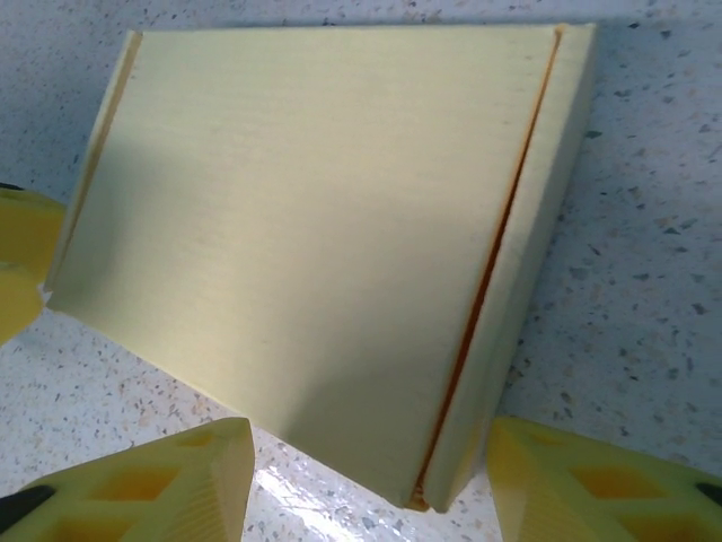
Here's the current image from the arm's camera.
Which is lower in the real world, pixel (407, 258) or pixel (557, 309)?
pixel (557, 309)
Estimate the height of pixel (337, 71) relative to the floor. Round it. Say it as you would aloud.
four centimetres
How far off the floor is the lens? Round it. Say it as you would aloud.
thirteen centimetres
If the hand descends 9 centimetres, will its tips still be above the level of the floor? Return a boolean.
false
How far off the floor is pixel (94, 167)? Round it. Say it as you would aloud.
four centimetres
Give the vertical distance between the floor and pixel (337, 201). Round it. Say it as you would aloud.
four centimetres
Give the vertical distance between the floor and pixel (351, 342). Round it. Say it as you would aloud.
four centimetres
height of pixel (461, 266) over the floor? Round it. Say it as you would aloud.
four centimetres
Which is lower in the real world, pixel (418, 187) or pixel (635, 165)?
pixel (635, 165)
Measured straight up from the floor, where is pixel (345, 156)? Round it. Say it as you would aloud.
four centimetres
